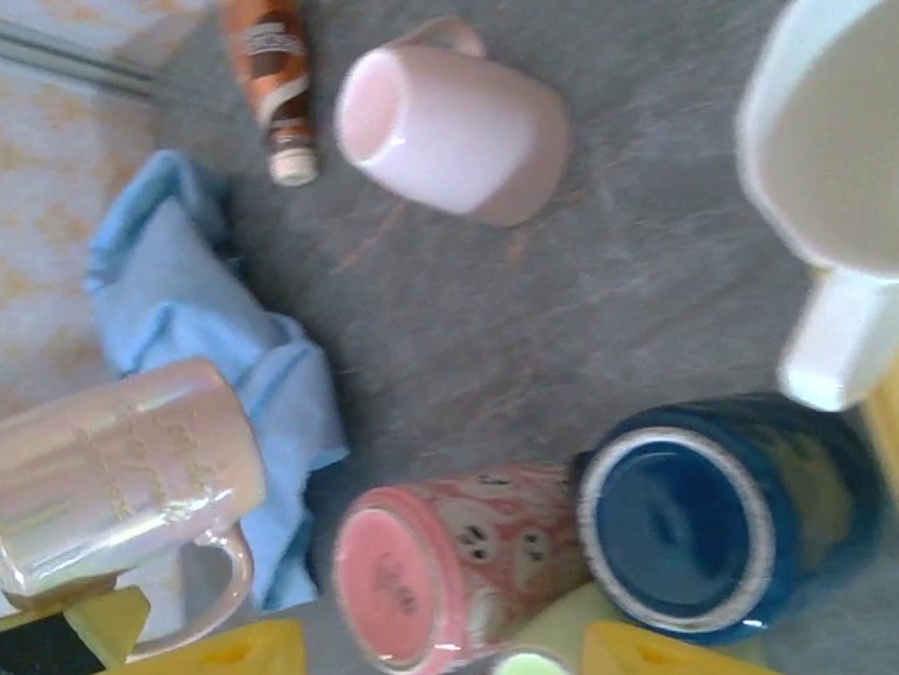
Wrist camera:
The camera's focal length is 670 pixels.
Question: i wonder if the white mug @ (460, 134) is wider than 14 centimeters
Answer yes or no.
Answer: No.

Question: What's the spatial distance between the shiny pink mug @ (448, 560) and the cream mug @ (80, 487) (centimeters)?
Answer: 15.2

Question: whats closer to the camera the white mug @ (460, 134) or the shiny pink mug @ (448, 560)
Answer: shiny pink mug

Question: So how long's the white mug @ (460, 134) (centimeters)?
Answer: 11.7

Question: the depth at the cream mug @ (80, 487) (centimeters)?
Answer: 26.8

